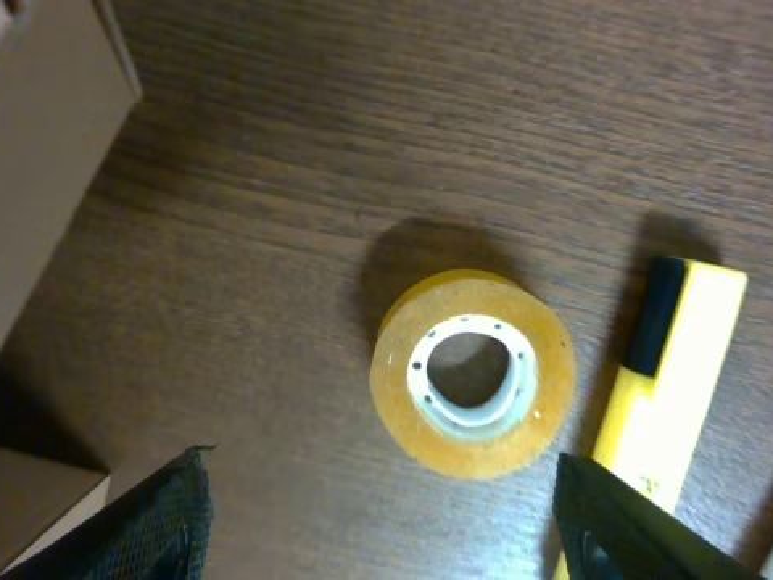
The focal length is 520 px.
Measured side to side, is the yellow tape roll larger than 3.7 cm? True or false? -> true
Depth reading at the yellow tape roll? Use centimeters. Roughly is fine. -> 14
